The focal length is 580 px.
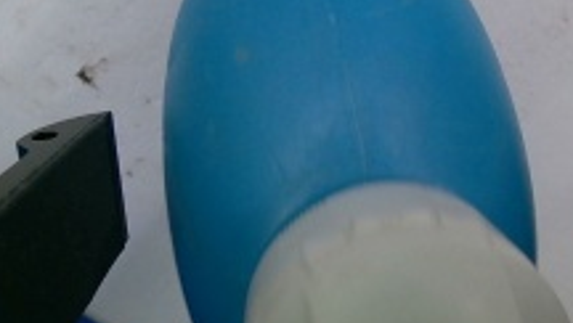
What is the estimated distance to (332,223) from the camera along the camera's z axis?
0.050 metres

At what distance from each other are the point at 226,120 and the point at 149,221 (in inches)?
7.37

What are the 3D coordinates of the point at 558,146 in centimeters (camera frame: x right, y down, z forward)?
(12.2, -0.6, 24.9)

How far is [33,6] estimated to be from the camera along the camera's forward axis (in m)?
0.223

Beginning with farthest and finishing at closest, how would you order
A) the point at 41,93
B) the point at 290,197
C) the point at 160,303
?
1. the point at 160,303
2. the point at 41,93
3. the point at 290,197

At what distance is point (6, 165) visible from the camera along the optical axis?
0.240 metres

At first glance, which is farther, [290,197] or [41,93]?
[41,93]

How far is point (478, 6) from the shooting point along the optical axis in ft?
0.754

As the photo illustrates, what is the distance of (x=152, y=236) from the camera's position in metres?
0.251

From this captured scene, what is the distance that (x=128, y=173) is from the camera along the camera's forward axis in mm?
244

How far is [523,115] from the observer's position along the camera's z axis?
24.4 centimetres

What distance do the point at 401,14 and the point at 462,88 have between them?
1.2 cm

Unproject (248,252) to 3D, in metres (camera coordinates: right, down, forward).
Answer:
(-0.004, 0.011, 0.068)

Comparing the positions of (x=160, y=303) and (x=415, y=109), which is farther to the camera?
(x=160, y=303)

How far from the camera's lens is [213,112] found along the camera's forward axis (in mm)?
72

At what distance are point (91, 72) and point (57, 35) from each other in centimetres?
1.9

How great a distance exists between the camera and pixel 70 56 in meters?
0.229

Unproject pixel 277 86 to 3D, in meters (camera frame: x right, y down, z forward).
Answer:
(-0.001, -0.009, 0.069)

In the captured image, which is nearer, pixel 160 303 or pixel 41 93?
pixel 41 93

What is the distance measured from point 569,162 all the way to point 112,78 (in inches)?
7.86

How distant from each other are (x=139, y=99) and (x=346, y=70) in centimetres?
18.0

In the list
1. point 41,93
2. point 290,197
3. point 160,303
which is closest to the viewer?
point 290,197
